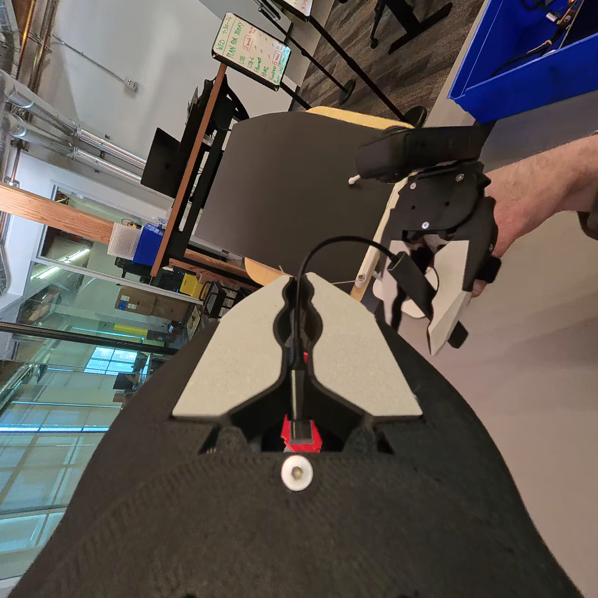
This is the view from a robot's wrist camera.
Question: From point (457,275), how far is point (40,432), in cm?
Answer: about 686 centimeters

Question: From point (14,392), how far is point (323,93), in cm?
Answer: about 713 centimeters

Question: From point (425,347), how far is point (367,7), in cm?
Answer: about 423 centimeters

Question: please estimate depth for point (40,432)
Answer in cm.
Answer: about 451 centimeters

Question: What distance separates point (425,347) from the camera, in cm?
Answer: about 48 centimeters

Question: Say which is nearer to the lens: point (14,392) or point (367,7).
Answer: point (367,7)

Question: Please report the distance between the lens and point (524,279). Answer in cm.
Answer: about 38 centimeters

